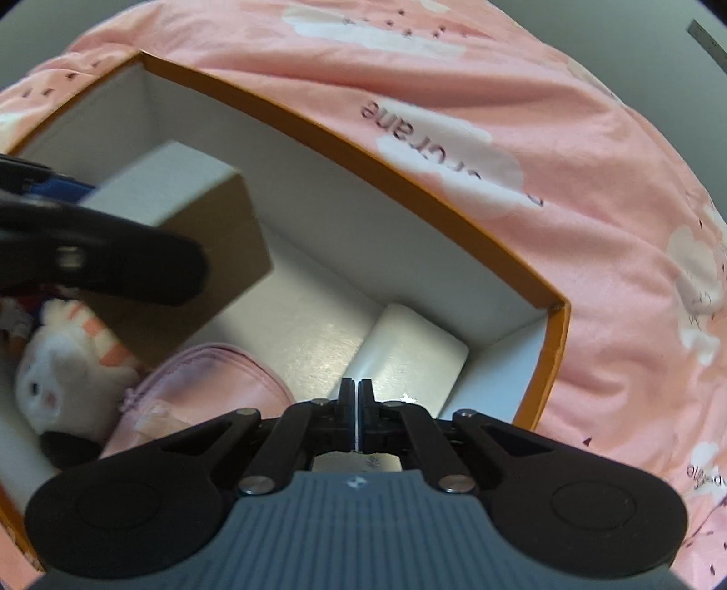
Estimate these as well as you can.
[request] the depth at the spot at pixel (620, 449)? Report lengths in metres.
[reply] 0.202
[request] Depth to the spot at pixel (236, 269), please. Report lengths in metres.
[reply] 0.106
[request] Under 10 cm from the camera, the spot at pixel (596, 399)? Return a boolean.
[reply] false
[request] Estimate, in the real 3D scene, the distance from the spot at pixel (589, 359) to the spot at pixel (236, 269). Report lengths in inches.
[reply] 9.5
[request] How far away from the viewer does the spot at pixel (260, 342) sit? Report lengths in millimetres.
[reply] 213
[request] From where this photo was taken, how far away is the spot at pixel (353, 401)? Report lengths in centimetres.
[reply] 11.4
